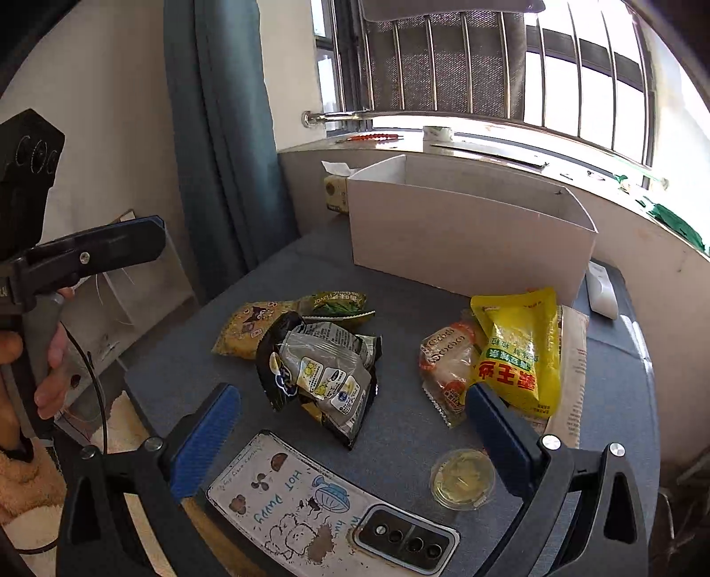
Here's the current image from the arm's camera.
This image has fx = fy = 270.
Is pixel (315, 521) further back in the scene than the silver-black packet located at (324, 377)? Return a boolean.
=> False
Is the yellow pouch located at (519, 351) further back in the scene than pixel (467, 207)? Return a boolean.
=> False
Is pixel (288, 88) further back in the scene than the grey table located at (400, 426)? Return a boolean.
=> True
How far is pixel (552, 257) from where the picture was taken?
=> 21.4 centimetres
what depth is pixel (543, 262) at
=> 22.3 centimetres
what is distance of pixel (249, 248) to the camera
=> 74.3 centimetres
